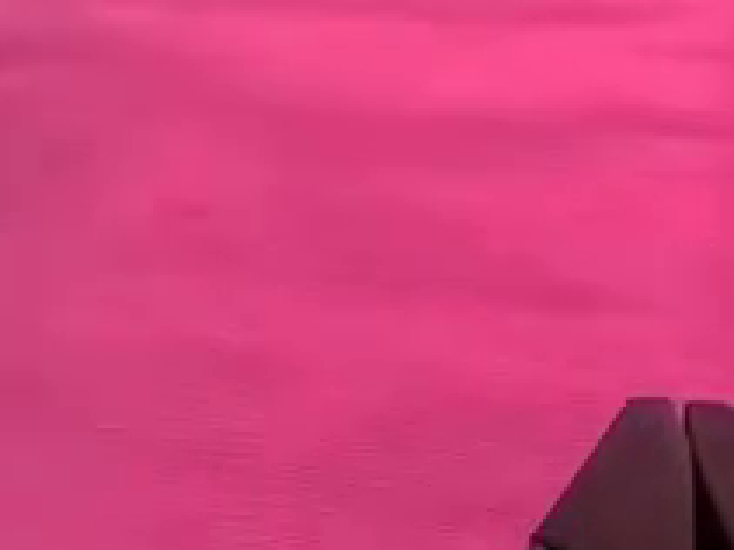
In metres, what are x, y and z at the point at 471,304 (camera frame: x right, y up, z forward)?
(0.015, -0.004, 0.154)

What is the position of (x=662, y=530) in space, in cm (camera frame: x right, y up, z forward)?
(2.0, -1.7, 7.5)

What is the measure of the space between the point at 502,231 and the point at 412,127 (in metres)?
0.024

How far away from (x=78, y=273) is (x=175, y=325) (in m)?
0.018

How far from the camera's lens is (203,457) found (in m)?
0.147

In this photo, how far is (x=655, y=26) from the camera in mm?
176

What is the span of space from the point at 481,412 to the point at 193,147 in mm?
63

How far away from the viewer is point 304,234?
0.164 metres

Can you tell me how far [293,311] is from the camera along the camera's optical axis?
0.158m

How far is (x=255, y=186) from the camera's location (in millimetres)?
171

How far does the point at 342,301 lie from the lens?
0.515ft

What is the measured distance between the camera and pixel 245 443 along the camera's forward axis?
0.484 ft

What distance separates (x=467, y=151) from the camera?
16.8cm

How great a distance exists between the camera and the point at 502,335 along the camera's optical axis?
0.492ft

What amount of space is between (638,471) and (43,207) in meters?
0.115

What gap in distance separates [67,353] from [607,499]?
3.84 inches

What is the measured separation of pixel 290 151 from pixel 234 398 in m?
0.041

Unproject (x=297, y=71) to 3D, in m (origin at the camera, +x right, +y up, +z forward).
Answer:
(-0.010, 0.032, 0.182)
